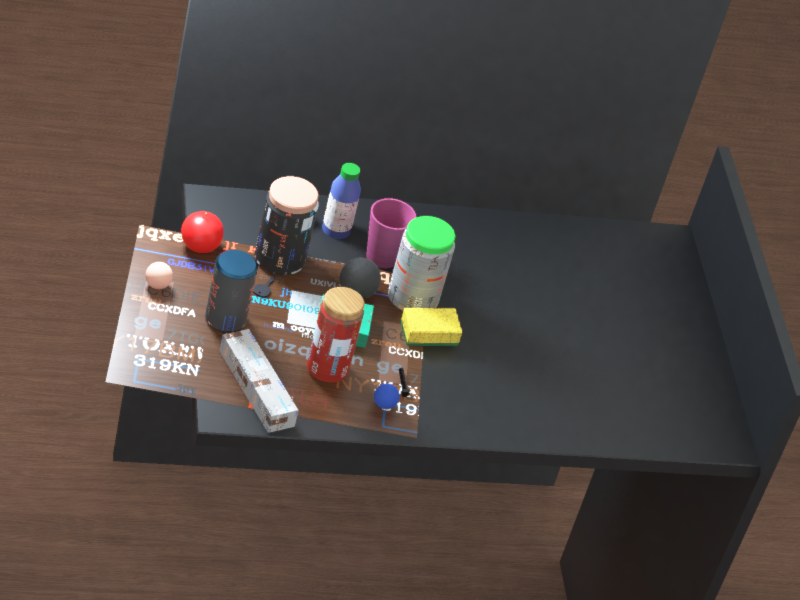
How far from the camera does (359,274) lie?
3615 millimetres

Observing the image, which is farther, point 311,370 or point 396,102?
point 396,102

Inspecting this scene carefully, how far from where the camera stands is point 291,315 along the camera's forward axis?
11.818 feet

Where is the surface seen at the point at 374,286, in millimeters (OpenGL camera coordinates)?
(-41, 22, -3627)

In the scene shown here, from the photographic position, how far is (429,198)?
4154 millimetres

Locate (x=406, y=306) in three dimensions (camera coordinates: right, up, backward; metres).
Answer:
(0.010, -0.010, -3.645)

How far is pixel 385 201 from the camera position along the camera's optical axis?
370.6cm

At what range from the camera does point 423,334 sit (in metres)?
3.592

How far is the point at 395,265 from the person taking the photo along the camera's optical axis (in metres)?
3.635

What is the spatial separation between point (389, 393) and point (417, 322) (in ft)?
0.582

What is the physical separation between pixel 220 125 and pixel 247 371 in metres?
0.689

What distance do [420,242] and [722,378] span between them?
0.555m

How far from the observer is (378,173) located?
4.099 meters

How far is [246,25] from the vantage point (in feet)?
12.593

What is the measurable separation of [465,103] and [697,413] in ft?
2.440

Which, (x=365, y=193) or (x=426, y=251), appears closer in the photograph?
(x=426, y=251)

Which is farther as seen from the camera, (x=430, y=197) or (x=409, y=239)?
(x=430, y=197)
